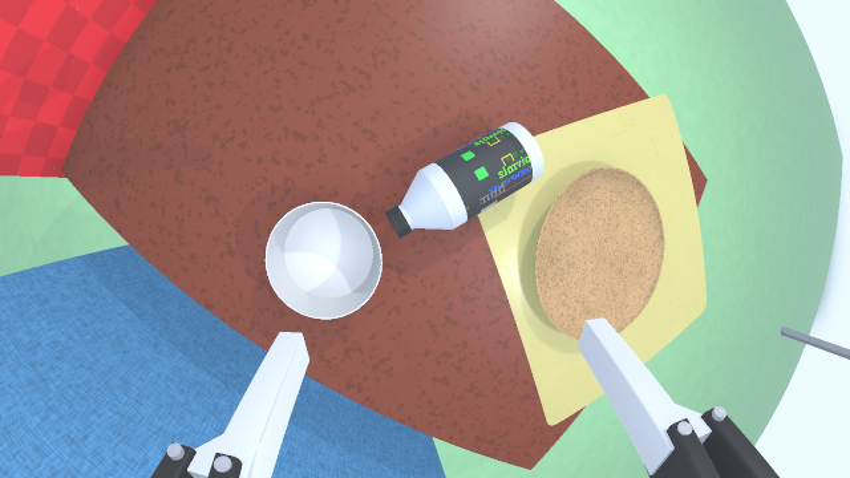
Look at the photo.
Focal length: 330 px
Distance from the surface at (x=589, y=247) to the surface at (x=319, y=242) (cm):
32.3 cm
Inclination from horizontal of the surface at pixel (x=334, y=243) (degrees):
0 degrees
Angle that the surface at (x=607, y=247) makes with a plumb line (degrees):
90 degrees
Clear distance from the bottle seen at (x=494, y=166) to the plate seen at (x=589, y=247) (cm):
3.9 cm
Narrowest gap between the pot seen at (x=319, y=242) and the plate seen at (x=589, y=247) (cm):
17.2 cm
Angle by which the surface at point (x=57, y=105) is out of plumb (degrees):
0 degrees
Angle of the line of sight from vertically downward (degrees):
12 degrees
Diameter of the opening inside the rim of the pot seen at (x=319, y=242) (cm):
10.6 cm
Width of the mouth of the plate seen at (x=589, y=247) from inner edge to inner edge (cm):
22.3 cm
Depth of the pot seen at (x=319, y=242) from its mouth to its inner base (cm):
4.7 cm
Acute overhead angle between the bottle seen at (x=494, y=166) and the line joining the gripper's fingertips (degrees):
28 degrees
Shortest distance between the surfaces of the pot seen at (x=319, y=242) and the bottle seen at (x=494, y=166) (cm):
1.8 cm
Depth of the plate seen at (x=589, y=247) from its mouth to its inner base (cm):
1.6 cm
